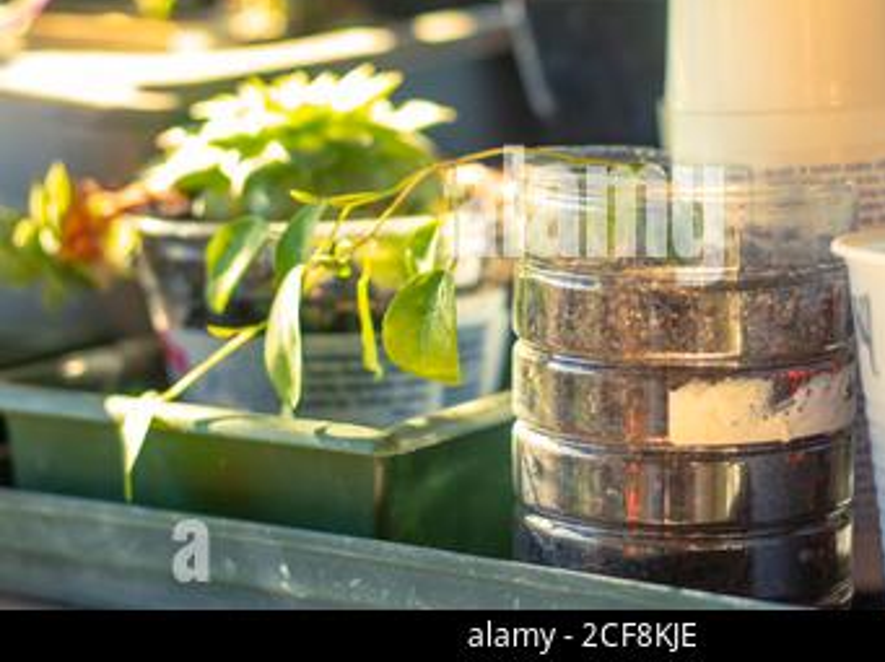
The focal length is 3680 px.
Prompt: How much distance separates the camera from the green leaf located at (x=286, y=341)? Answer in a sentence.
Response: The estimated depth of the green leaf located at (x=286, y=341) from the camera is 0.906 m.

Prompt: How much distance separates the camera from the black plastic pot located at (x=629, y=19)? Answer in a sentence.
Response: The estimated depth of the black plastic pot located at (x=629, y=19) from the camera is 1.230 m.

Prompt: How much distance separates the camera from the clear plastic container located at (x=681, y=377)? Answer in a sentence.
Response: The estimated depth of the clear plastic container located at (x=681, y=377) from the camera is 0.861 m.

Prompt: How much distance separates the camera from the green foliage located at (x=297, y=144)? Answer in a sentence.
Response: The estimated depth of the green foliage located at (x=297, y=144) from the camera is 1.000 m.

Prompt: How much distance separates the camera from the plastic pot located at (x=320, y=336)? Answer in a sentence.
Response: The estimated depth of the plastic pot located at (x=320, y=336) from the camera is 0.991 m.

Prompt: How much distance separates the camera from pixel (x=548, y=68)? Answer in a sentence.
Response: The estimated depth of pixel (x=548, y=68) from the camera is 1.261 m.

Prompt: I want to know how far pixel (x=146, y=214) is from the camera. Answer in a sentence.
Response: From where the picture was taken, pixel (x=146, y=214) is about 1.041 m away.

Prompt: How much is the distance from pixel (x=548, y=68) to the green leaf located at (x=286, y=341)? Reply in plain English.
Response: Straight-line distance, pixel (x=548, y=68) to the green leaf located at (x=286, y=341): 0.370 m.

